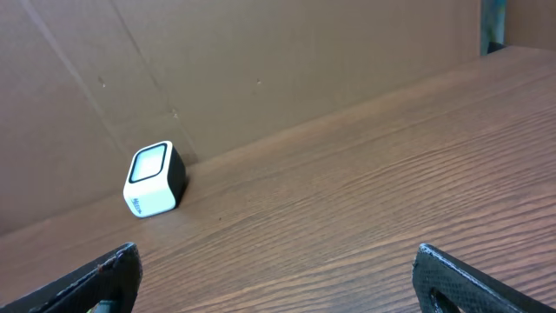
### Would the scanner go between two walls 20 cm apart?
Yes

